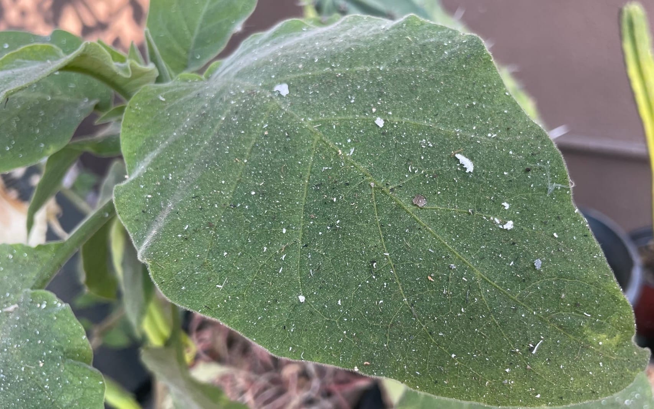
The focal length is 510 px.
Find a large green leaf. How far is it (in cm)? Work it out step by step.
Position in the image: (350, 224)
Edges: (130, 103), (644, 354)
Span in the image = sqrt((644 - 130)^2 + (354 - 103)^2) = 572 px
Real span ≈ 14.3 cm
Distance = focal length * real span / span in the image = 510 * 14.3 / 572 = 12.8 cm
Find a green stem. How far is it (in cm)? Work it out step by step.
Position in the image: (76, 241)
Edges: (33, 287), (112, 202)
Span in the image = sqrt((112 - 33)^2 + (287 - 202)^2) = 116 px
Real span ≈ 4.1 cm
Distance = focal length * real span / span in the image = 510 * 4.1 / 116 = 18.0 cm
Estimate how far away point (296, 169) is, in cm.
13.2
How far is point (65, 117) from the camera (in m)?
0.180
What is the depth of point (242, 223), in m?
0.130
